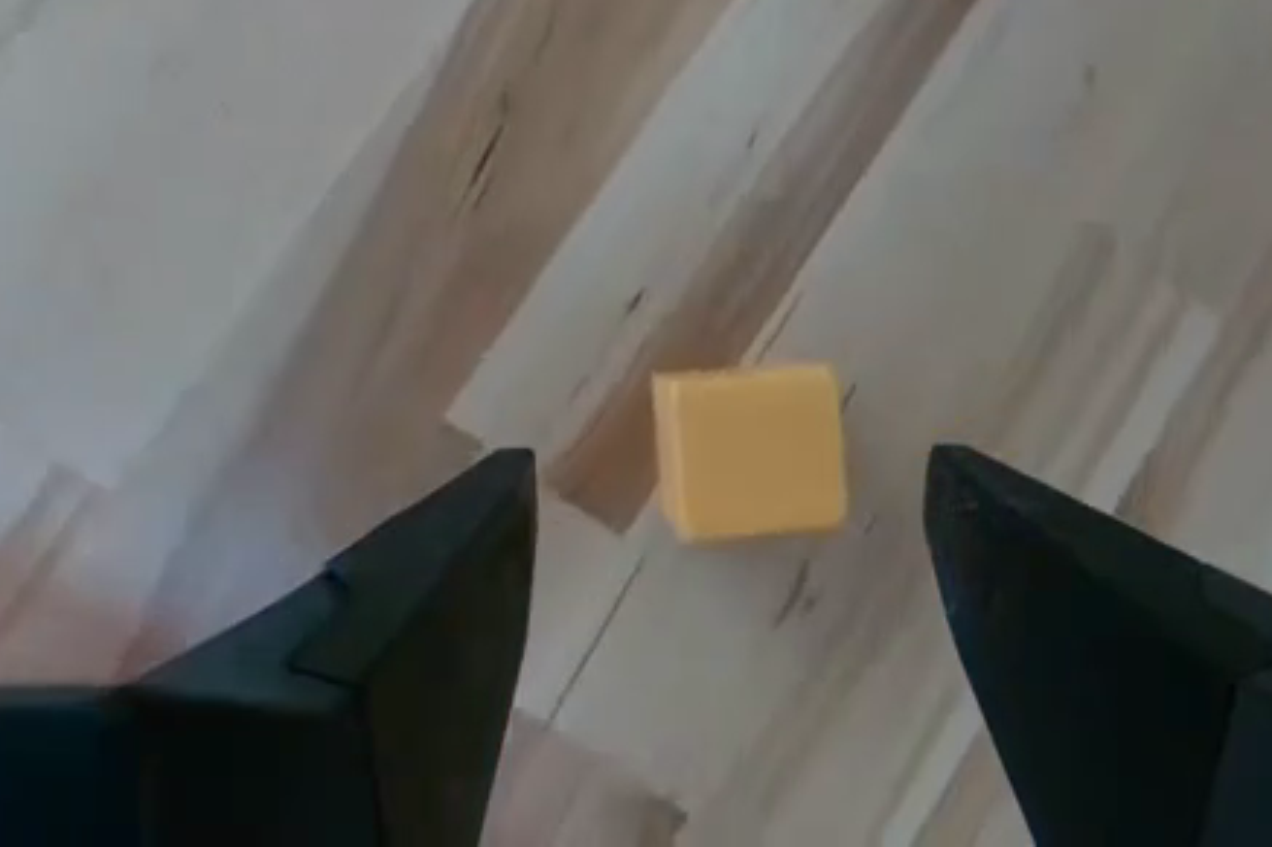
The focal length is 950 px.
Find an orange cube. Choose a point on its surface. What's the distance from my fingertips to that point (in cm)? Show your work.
Where the fingertips would meet: at (745, 497), depth: about 11.0 cm
Orange cube: at (746, 452), depth: about 16.8 cm
Ahead = object depth - fingertip depth = 16.8 - 11.0 = 5.8 cm
Right of the fingertips: about 0.6 cm
Down from the fingertips: about 0.2 cm
Straight-line distance = sqrt(ahead^2 + right^2 + down^2) = sqrt(5.8^2 + 0.6^2 + 0.2^2) = 5.8 cm
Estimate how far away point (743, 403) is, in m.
0.168
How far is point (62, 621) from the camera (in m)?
0.181
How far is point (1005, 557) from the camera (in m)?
0.087
